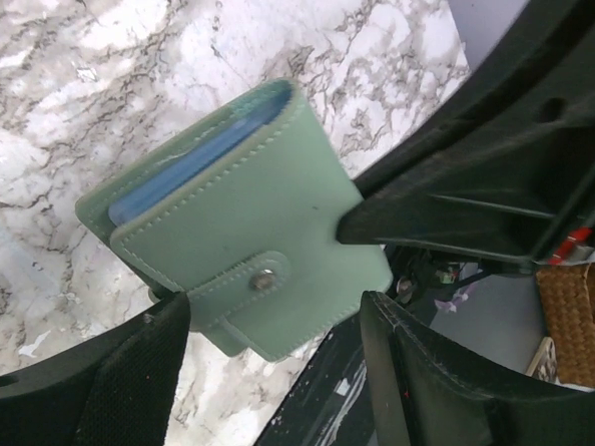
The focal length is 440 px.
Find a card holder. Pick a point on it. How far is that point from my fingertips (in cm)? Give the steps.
Where the fingertips would meet: at (274, 300), depth ≈ 14.9 cm
Card holder: at (230, 243), depth ≈ 14.9 cm
Forward = object depth - fingertip depth = 14.9 - 14.9 = 0.0 cm
Right of the fingertips ≈ -1.5 cm
Down from the fingertips ≈ -2.0 cm
Distance = sqrt(forward^2 + right^2 + down^2) = sqrt(0.0^2 + (-1.5)^2 + (-2.0)^2) = 2.5 cm
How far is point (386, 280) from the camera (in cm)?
19.2
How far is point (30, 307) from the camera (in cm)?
23.4
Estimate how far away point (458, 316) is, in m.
0.57
